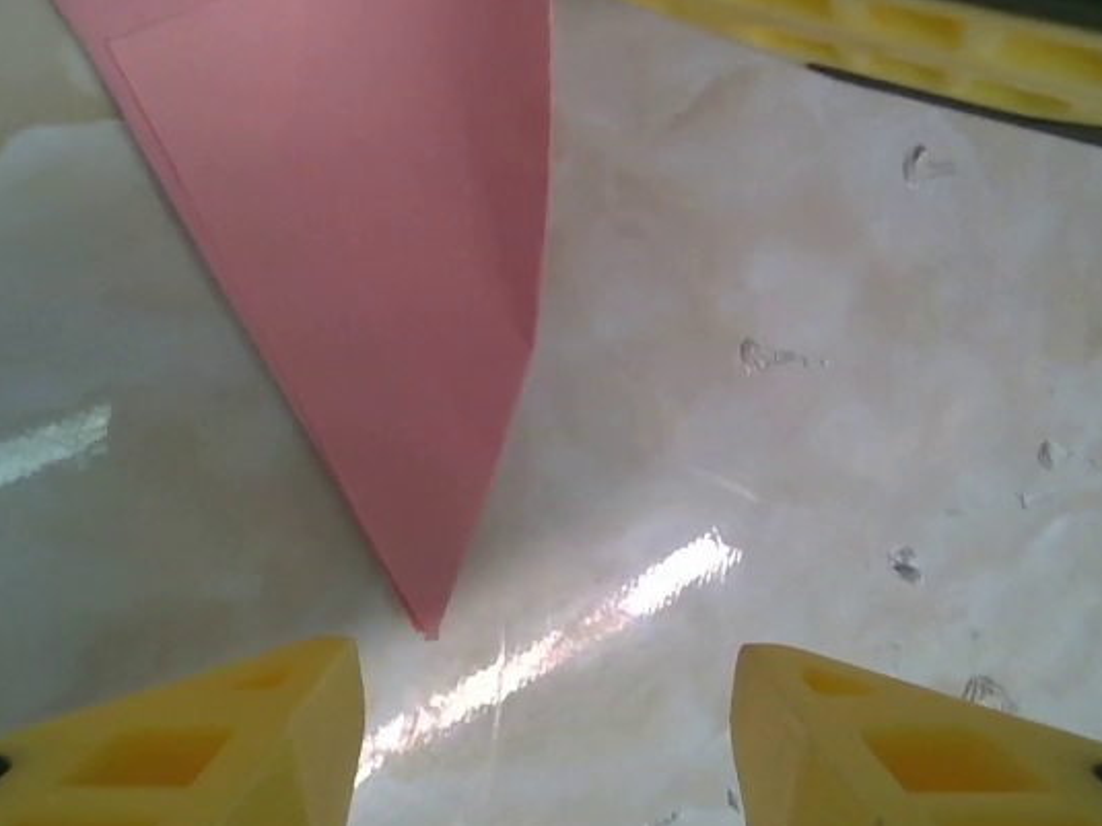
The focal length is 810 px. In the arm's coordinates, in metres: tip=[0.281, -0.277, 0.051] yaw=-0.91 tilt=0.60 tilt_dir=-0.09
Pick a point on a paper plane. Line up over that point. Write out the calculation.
Paper plane: pixel (373, 192)
Where the gripper would land: (448, 593)
Gap right in the picture ≈ -0.012 m
Gap up in the picture ≈ 0.061 m
Picture right, in the arm's axes = (cos(yaw), sin(yaw)) = (cos(-0.91), sin(-0.91)) = (0.614, -0.790)
Picture up, in the arm's axes = (-sin(yaw), cos(yaw)) = (0.790, 0.614)
Move = gap right × picture right + gap up × picture up = -0.012 × (0.614, -0.790) + 0.061 × (0.790, 0.614) = (0.041, 0.047) m
Target = tip + move = (0.281, -0.277) + (0.041, 0.047) = (0.322, -0.230) m
Distance to move = √(0.041² + 0.047²) = 0.062 m
Lined up before moving (within 0.02 m)? 0.062 ≥ 0.02, so no
